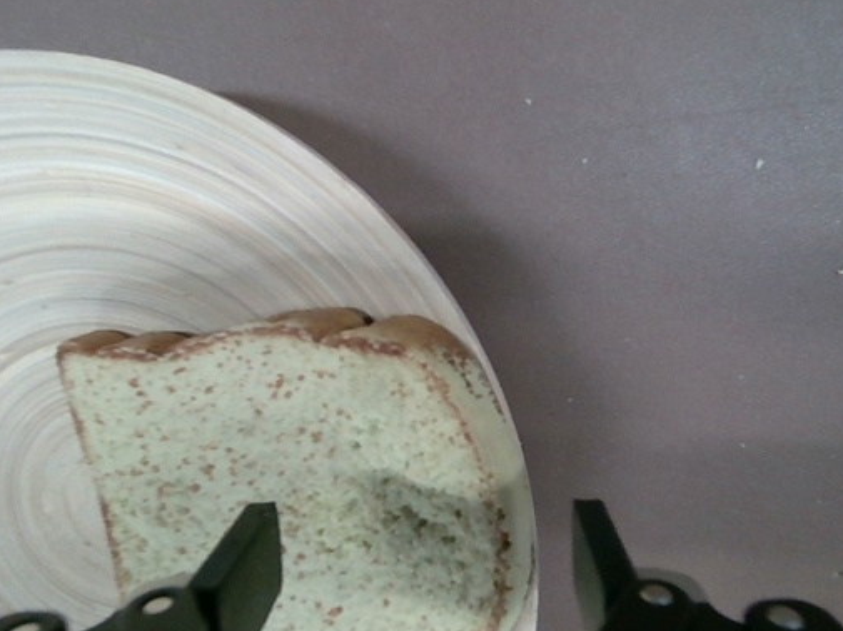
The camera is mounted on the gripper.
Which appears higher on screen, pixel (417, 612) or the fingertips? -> the fingertips
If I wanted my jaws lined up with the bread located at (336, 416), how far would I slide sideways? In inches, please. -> 1.0in left
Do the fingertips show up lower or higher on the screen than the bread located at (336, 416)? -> lower
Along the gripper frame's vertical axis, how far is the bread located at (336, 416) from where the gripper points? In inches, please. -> 0.9in up
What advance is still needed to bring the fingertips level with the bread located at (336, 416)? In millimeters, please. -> around 14mm
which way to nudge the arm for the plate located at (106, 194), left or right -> left
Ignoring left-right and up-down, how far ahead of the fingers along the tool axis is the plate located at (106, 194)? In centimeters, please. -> around 4.3cm
